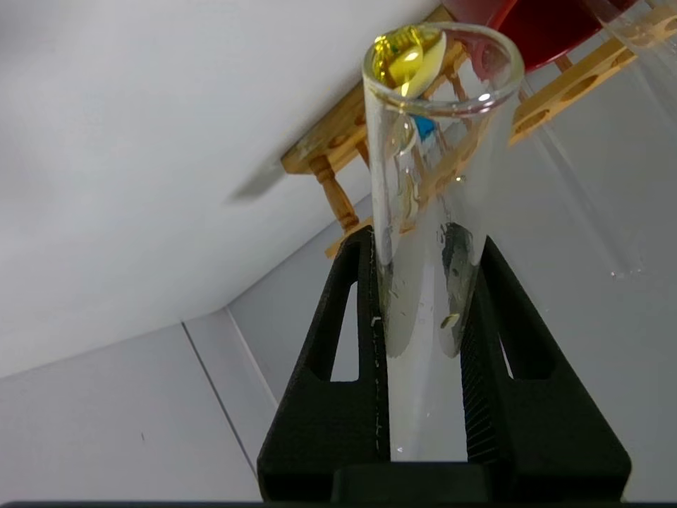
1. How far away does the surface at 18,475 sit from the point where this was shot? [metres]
approximately 0.479m
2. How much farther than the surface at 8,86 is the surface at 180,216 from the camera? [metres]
approximately 0.181m
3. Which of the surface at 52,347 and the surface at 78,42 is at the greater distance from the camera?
the surface at 52,347
